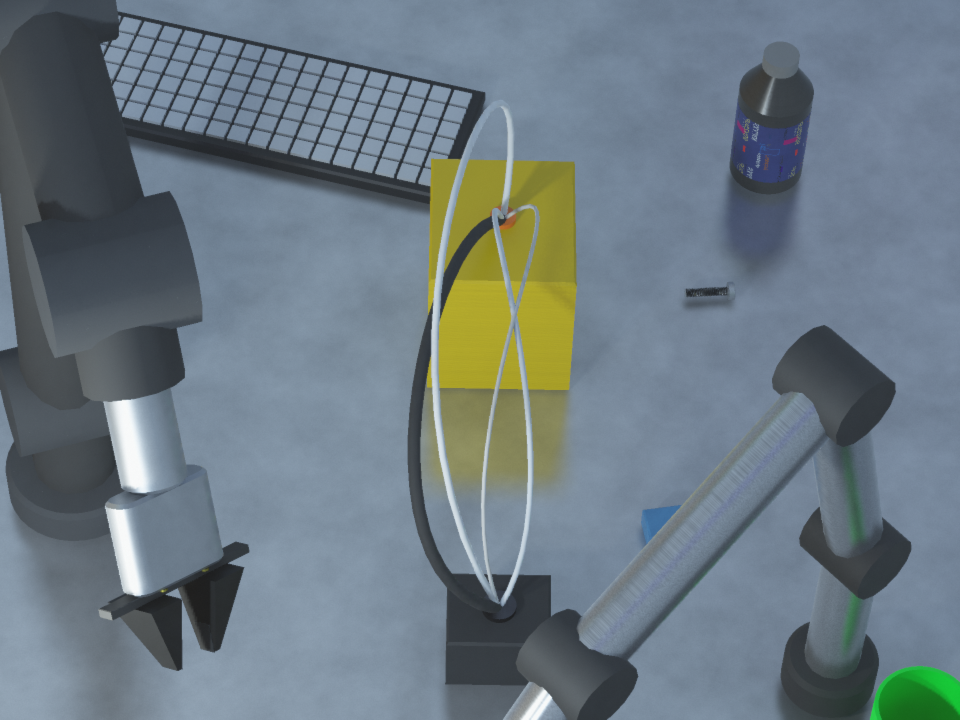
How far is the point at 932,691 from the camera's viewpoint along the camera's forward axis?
2.231 m

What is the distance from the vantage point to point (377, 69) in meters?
2.686

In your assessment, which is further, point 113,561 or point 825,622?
point 113,561

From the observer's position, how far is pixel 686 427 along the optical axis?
2.468 metres

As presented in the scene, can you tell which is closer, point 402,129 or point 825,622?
point 825,622

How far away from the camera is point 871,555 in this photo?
214.6 centimetres

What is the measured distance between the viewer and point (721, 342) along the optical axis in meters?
2.523

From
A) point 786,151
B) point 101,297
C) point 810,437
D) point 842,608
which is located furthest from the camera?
point 786,151

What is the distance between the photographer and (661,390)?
8.170 feet

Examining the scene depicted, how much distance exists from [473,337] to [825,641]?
0.389 m

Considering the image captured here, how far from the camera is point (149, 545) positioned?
6.152 ft

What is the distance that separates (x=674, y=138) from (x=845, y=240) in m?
0.181

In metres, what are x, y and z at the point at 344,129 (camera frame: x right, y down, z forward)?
(-0.117, -0.198, 2.641)

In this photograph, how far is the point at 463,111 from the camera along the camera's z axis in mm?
2653

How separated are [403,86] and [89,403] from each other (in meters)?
0.521

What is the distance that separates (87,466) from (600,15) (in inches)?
27.35

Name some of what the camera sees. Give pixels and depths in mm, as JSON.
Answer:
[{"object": "bottle", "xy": [772, 122], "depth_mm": 2554}]

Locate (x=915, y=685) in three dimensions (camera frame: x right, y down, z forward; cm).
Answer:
(31.6, 23.6, 222.9)
